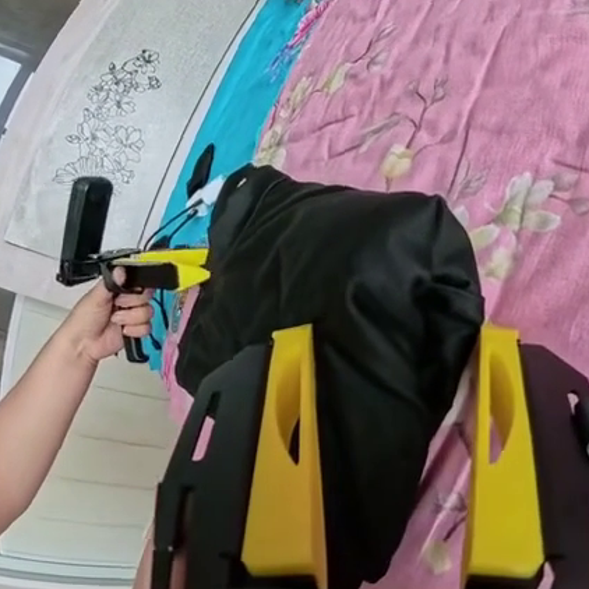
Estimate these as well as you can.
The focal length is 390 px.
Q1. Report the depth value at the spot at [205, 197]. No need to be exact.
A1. roughly 79 cm

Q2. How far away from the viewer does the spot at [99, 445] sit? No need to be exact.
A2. roughly 130 cm

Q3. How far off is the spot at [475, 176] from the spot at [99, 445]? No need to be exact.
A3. roughly 150 cm

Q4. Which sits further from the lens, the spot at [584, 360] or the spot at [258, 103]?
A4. the spot at [258, 103]

